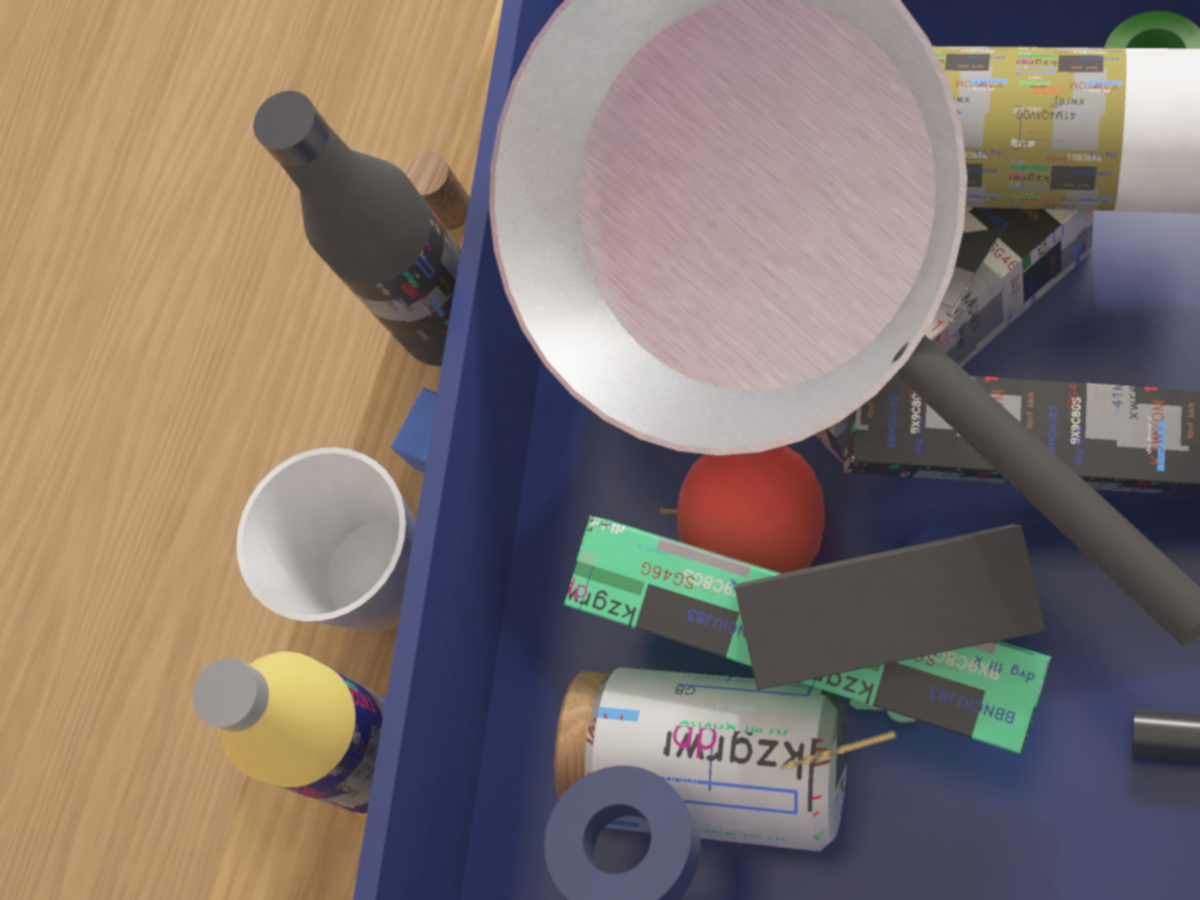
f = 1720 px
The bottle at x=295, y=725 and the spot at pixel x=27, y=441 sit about 58.1in from each other.
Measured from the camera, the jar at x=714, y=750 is 31.3in away.
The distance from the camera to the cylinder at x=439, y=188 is 38.2in.
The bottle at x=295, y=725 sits 30.4in from the camera.
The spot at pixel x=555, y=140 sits 33.7in from the camera.
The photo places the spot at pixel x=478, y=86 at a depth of 41.0in.
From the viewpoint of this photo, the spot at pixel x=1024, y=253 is 33.4in away.
